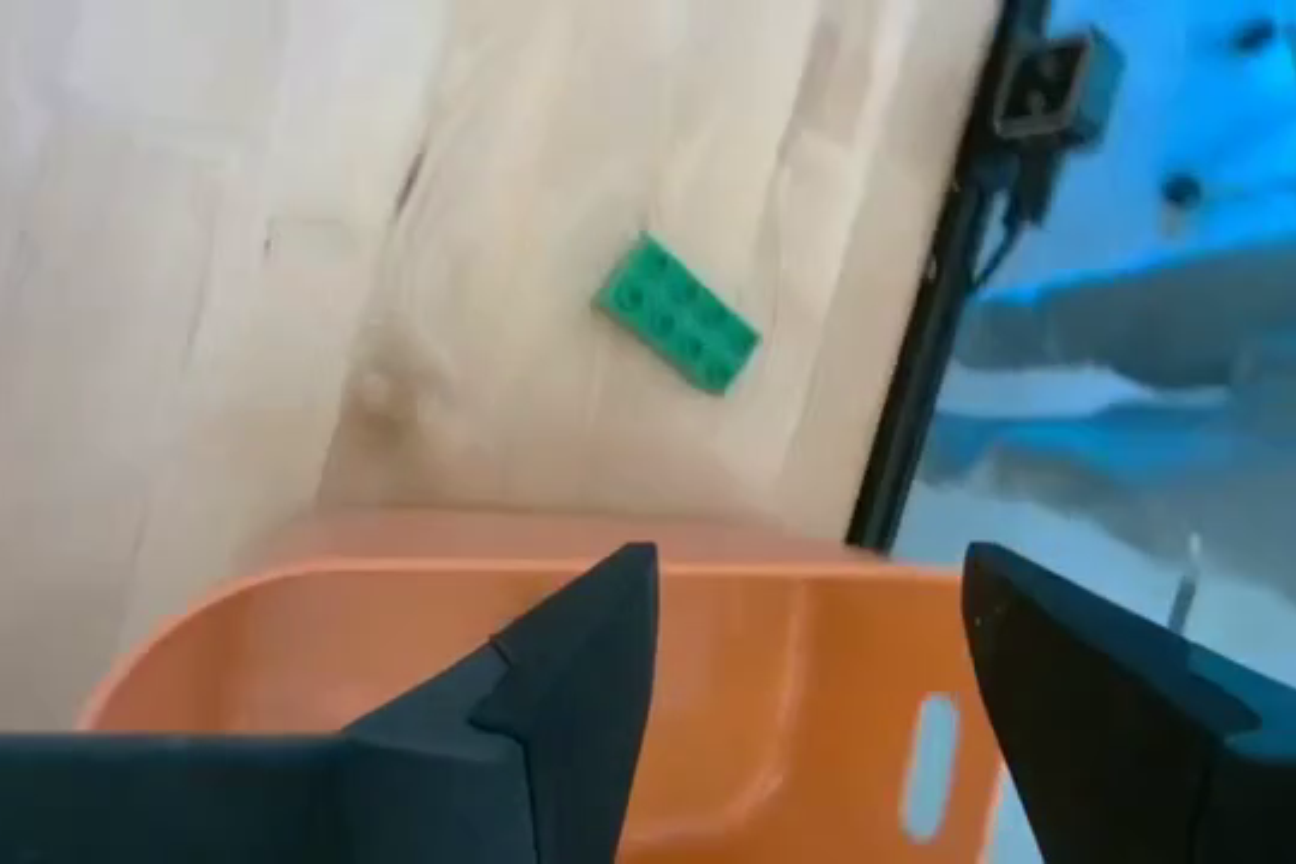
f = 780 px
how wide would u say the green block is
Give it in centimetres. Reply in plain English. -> Probably around 4 cm.
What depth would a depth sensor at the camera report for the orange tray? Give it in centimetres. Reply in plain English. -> That's 39 cm.
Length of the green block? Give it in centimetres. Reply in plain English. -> Roughly 7 cm at its longest.
